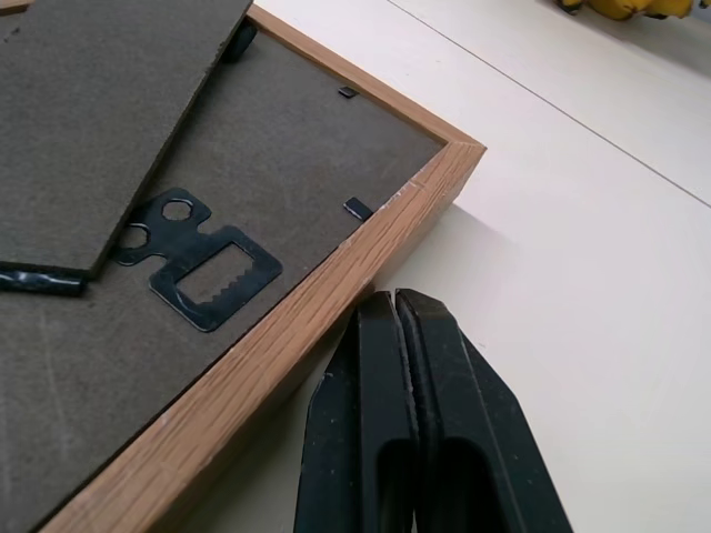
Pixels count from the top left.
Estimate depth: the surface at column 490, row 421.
60 mm.
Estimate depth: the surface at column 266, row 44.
142 mm.
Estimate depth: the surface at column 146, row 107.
104 mm.
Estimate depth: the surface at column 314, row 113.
125 mm.
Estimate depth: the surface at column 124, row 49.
113 mm.
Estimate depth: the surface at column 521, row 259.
147 mm.
